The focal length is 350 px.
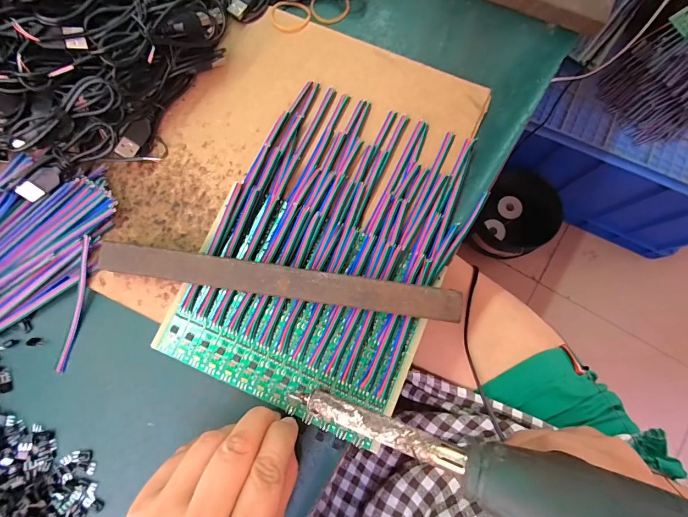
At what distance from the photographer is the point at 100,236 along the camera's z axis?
0.253m

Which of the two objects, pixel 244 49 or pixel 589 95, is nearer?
pixel 244 49

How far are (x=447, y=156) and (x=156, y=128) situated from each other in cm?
22.0

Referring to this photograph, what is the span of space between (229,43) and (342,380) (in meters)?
0.274

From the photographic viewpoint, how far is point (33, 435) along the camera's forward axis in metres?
0.234

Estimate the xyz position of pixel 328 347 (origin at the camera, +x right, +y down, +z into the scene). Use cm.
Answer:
(-1.1, 6.0, 23.4)

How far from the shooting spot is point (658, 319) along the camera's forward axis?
0.976 meters

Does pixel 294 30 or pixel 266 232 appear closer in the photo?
pixel 266 232

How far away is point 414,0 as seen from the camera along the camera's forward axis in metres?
0.290

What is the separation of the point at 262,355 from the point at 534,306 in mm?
974

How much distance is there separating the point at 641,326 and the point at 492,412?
3.089 ft

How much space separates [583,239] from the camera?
1.015 metres

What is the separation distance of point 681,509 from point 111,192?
1.164ft

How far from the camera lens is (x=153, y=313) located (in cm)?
24.3

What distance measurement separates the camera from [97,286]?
0.812ft

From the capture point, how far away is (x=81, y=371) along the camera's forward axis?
0.241 metres

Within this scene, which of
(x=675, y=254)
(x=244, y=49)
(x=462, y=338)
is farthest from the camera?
(x=675, y=254)

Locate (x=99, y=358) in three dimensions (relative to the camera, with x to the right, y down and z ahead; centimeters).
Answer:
(-17.1, 7.0, 24.3)

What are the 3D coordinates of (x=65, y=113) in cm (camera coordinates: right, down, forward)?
(-18.3, -9.5, 22.9)

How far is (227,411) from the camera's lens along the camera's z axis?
0.234 meters

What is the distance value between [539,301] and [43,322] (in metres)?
1.082

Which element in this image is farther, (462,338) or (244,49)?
(462,338)

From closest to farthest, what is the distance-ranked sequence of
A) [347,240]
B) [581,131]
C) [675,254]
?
1. [347,240]
2. [581,131]
3. [675,254]
